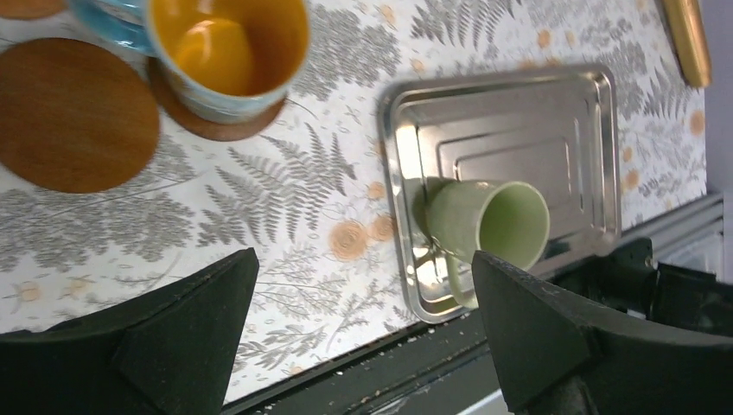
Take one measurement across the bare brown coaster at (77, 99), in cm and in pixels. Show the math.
True span ≈ 10.8 cm
Edges: (79, 41), (79, 192)
Span in pixels = 192 - 41 = 151 px
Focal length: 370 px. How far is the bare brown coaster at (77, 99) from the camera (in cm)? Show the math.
Distance from the camera = focal length * true span / span in pixels = 370 * 10.8 / 151 = 26.5 cm
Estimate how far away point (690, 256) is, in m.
0.622
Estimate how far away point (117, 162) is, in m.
0.279
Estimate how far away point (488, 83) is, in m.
0.415
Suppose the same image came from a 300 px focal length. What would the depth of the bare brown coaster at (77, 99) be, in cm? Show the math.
Distance from the camera = focal length * true span / span in pixels = 300 * 10.8 / 151 = 21.5 cm
